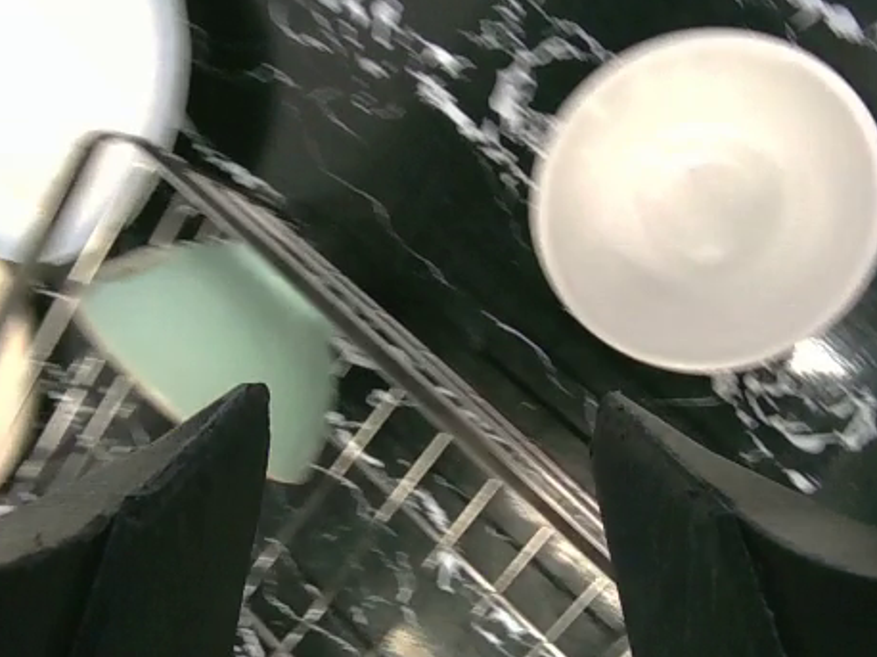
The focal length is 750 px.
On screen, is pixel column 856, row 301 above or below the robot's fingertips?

In the photo, pixel column 856, row 301 is above the robot's fingertips.

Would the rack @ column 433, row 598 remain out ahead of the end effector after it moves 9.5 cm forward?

nope

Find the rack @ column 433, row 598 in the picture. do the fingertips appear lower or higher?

In the picture, the fingertips appear higher than the rack @ column 433, row 598.

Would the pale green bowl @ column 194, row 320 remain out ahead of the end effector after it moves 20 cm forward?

nope

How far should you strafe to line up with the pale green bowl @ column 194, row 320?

8.3 cm to the left to line up with the pale green bowl @ column 194, row 320.

